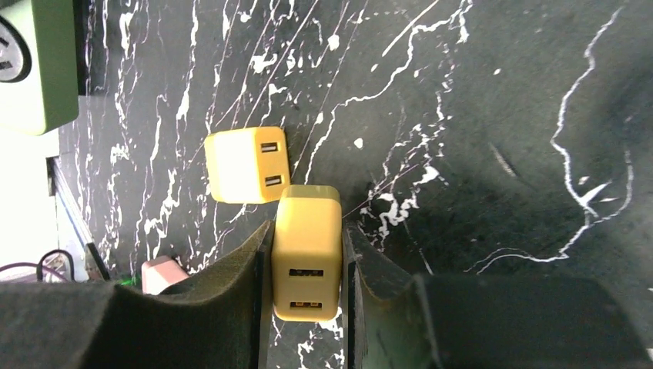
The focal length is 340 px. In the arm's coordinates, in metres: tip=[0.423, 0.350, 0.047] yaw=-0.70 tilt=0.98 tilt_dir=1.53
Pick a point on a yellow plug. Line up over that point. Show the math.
Yellow plug: at (306, 250)
Spot straight below the gripper: (345, 216)
Offset right in the picture ≈ 0.022 m (measured in the arm's xy plane; from this camera angle, the point appears left of the landing spot)
Offset up in the picture ≈ 0.000 m
Picture right, in the arm's axes = (cos(yaw), sin(yaw)) = (cos(-0.70), sin(-0.70)) = (0.765, -0.644)
Picture up, in the arm's axes = (-sin(yaw), cos(yaw)) = (0.644, 0.765)
Move = offset right * picture right + offset up * picture up = 0.022 * (0.765, -0.644) + 0.000 * (0.644, 0.765) = (0.017, -0.014) m
Goal = tip + move = (0.423, 0.350) + (0.017, -0.014) = (0.440, 0.336) m
Distance to move = sqrt(0.017^2 + (-0.014)^2) = 0.022 m
Already lined up (within 0.02 m)? 0.022 >= 0.02, so no
